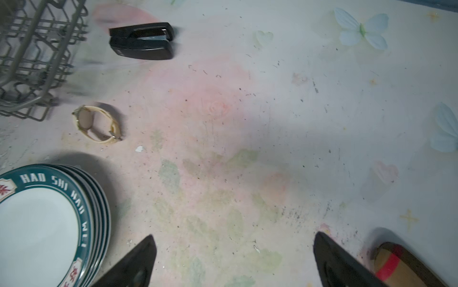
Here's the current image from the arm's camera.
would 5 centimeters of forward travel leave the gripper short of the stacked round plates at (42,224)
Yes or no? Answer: yes
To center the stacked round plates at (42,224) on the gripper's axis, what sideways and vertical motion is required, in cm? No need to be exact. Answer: left 27, then down 10
